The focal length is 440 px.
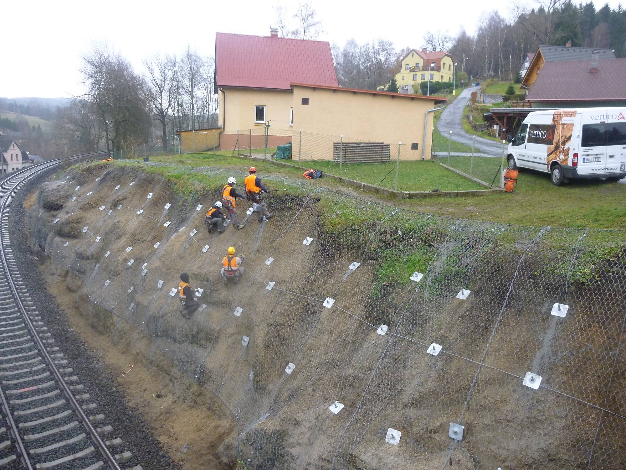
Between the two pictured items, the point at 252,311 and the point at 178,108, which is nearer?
the point at 252,311

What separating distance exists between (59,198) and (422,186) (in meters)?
20.3

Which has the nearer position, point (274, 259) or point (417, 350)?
point (417, 350)

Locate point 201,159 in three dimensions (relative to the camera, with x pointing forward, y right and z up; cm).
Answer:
(2653, -667, 451)

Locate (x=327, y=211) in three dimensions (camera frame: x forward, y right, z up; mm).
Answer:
(12039, 385, 631)

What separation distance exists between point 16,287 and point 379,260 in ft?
53.9

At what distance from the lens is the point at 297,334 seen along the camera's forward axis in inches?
393

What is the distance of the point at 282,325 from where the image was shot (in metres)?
10.4

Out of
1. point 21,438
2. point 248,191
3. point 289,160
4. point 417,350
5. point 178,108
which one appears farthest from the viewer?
point 178,108

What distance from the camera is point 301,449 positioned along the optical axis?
788 centimetres

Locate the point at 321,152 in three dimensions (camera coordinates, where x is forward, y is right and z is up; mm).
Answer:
(22406, 449, 4139)

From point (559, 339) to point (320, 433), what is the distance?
4.23m

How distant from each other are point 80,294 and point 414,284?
14333mm

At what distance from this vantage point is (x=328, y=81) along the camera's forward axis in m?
36.5

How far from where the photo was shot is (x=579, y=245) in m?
7.54

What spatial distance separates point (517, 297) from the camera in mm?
7504

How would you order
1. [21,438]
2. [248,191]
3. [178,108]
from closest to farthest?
[21,438] < [248,191] < [178,108]

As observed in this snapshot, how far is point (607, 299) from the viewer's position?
662cm

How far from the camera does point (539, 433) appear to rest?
6082 millimetres

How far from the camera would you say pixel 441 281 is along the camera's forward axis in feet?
28.4

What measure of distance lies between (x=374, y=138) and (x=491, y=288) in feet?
54.9

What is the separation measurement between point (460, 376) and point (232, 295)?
6.85 m

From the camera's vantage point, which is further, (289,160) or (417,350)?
(289,160)
